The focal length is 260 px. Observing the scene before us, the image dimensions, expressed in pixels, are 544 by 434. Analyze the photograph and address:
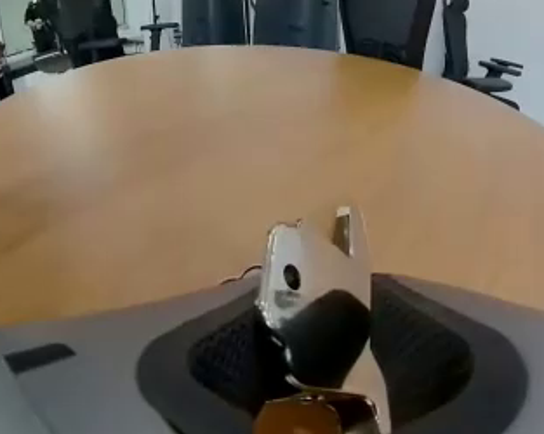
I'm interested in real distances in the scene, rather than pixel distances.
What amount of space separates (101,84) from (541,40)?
2.655m

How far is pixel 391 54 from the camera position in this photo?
27.66 inches

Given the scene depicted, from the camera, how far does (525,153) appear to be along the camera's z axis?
0.249 m

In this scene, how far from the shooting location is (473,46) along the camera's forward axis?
1384 millimetres

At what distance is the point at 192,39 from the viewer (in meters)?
2.050

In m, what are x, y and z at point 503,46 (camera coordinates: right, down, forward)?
(1.785, -1.246, 1.248)

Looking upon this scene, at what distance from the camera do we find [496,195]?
20.2 centimetres

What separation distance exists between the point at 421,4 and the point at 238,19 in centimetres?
200.1

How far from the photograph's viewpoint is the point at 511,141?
10.67 inches

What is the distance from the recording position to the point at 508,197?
19.8 cm

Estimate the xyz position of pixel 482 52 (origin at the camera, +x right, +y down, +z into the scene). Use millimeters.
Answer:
(1652, -1229, 1377)

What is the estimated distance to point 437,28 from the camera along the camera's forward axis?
137.4cm

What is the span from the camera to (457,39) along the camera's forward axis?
1.271 m

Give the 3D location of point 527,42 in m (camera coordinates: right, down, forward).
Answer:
(1.948, -1.235, 1.116)
